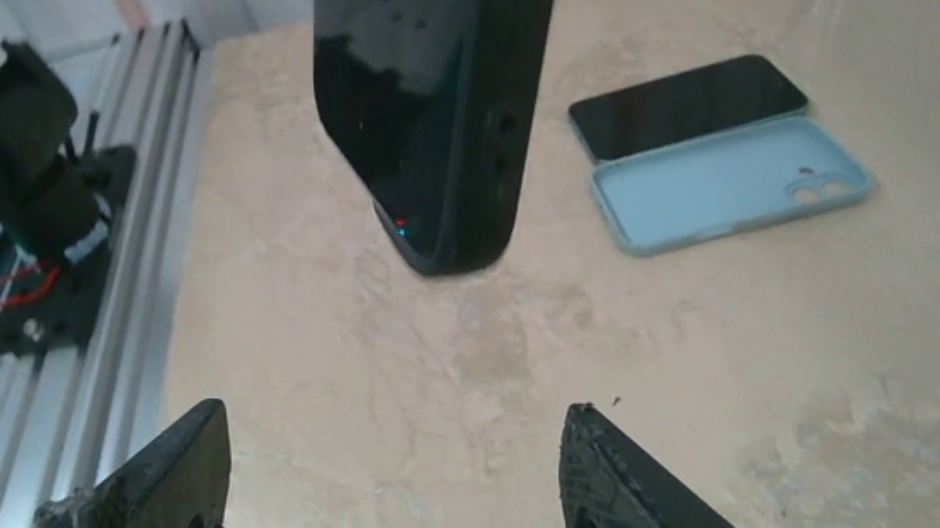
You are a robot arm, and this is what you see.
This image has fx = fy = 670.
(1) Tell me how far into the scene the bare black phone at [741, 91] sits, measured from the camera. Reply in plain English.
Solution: Roughly 18.1 inches.
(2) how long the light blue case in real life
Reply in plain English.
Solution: I'd say 6.1 inches.
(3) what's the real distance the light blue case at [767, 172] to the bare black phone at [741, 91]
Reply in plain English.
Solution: Close to 3.0 inches.
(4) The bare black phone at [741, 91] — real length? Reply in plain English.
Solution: 5.9 inches, roughly.
